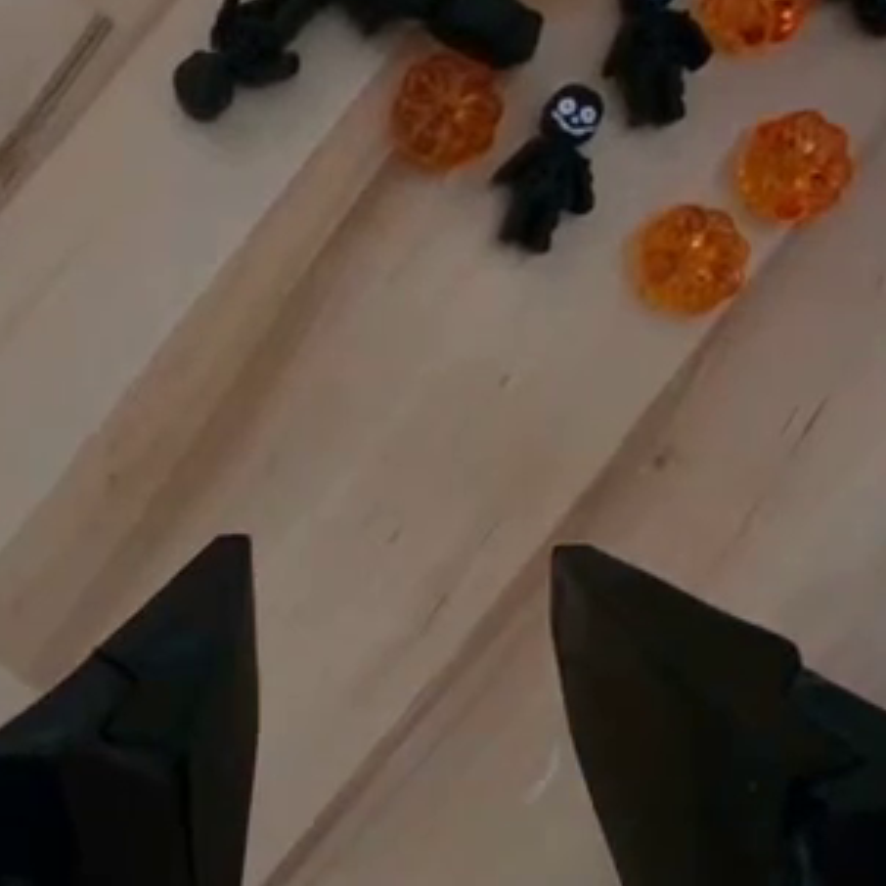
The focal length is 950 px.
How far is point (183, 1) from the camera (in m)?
0.200
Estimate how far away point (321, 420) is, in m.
0.208
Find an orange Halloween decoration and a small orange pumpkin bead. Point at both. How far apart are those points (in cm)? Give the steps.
Orange Halloween decoration: pixel (799, 162), depth: about 20.5 cm
Small orange pumpkin bead: pixel (447, 112), depth: about 19.9 cm
Gap across the image: about 7.8 cm
Depth gap = 20.5 - 19.9 = 0.6 cm
Straight-line distance = sqrt(gap across the image^2 + depth gap^2) = sqrt(7.8^2 + 0.6^2) = 7.8 cm
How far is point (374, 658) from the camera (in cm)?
21.1
